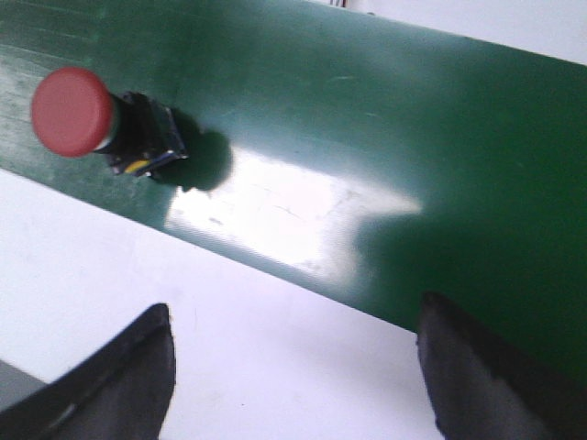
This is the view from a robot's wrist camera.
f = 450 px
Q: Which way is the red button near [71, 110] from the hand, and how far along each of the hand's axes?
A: left by 8.6 cm; up by 4.5 cm; forward by 7.6 cm
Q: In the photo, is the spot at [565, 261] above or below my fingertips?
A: above
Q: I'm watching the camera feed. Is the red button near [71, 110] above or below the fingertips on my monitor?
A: above
